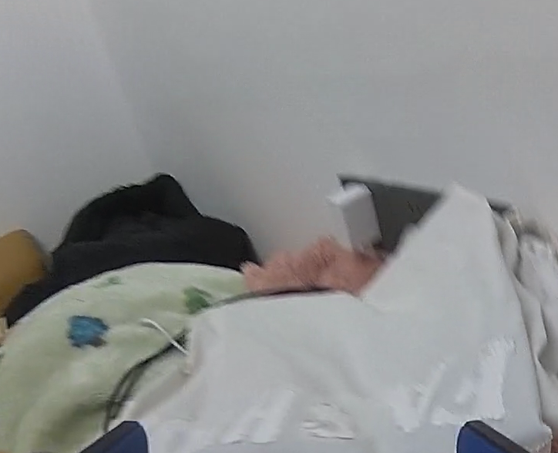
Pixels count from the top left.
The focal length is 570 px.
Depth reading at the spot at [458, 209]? ~34.5 cm
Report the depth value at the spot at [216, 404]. ~33.2 cm
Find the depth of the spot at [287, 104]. ~70.3 cm
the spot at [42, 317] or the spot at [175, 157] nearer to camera The spot at [42, 317]
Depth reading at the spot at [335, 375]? ~29.9 cm
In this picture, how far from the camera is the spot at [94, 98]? ~144.4 cm
